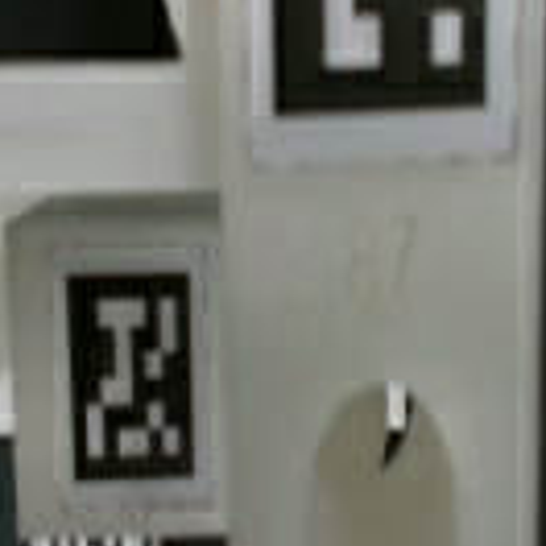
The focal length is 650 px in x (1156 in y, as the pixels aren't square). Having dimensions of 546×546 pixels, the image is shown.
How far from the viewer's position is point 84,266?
0.111 meters

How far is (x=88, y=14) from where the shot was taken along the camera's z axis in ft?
0.666

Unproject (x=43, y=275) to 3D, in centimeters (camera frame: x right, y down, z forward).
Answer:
(-3.8, 0.0, 11.2)

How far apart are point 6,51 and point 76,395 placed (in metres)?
0.114

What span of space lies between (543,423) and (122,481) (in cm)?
14.8

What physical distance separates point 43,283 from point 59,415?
13 millimetres

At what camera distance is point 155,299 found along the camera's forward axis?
0.362 ft

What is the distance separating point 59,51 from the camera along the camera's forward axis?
8.06 inches

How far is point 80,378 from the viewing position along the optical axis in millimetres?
113

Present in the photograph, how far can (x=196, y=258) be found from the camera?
0.358 feet

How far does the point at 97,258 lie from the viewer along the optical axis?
0.111 m

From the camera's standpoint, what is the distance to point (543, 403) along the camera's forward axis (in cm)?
20.7

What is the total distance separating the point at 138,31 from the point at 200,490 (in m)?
0.113

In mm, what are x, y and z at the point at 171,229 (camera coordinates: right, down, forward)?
(-17, -4, 109)

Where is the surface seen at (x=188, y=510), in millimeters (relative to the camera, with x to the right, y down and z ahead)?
(-14, 23, 114)

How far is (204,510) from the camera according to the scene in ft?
0.373
